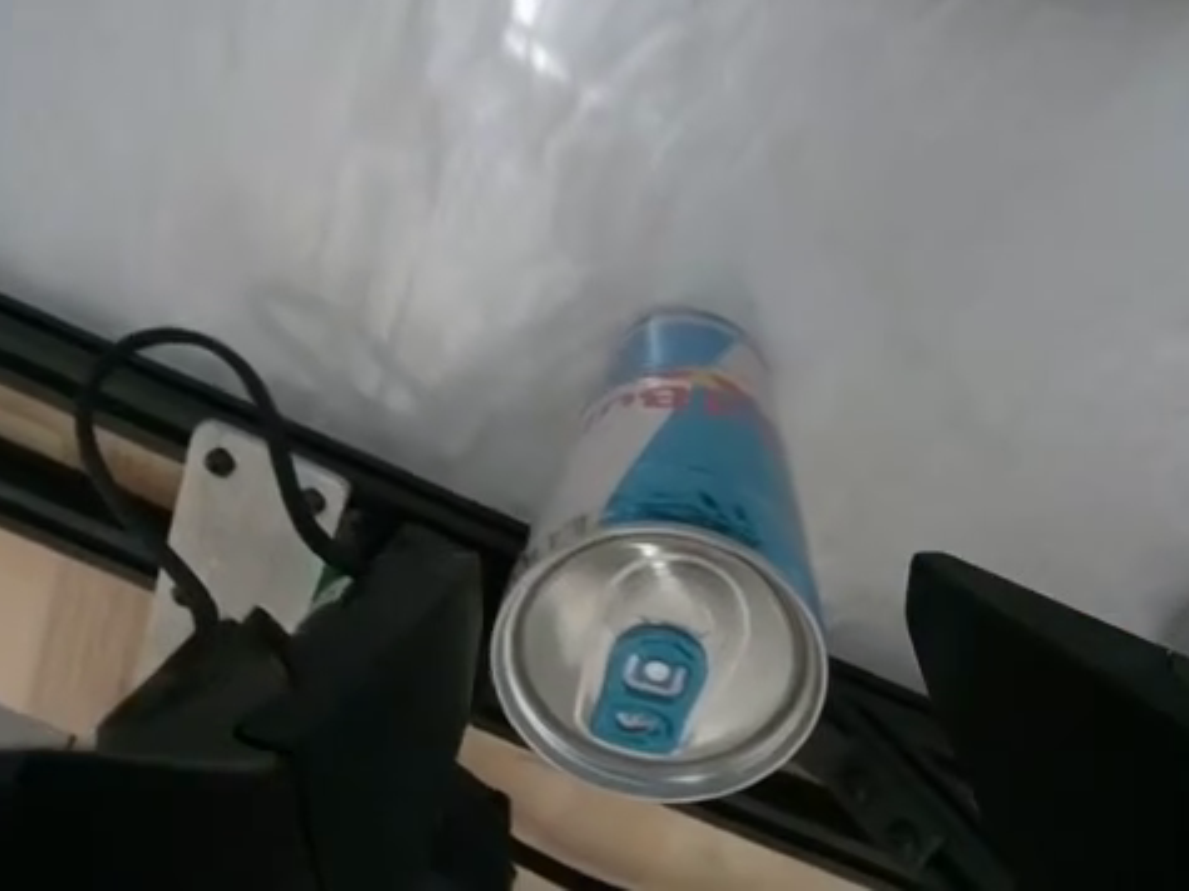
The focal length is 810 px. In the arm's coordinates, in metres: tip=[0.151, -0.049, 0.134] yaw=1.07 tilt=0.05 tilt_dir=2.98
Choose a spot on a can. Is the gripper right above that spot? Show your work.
Can: at (659, 666)
Where the gripper would land: (686, 526)
Offset right in the image ~ -0.004 m
Offset up in the image ~ -0.025 m
Image right, in the arm's axes = (cos(yaw), sin(yaw)) = (cos(1.07), sin(1.07)) = (0.480, 0.877)
Image up, in the arm's axes = (-sin(yaw), cos(yaw)) = (-0.877, 0.480)
Move = offset right * image right + offset up * image up = -0.004 * (0.480, 0.877) + (-0.025) * (-0.877, 0.480) = (0.020, -0.016) m
Target = tip + move = (0.151, -0.049) + (0.020, -0.016) = (0.171, -0.065) m
Length of the move = sqrt(0.020**2 + (-0.016)**2) = 0.026 m
Lined up (within 0.02 m)? 0.026 >= 0.02, so no
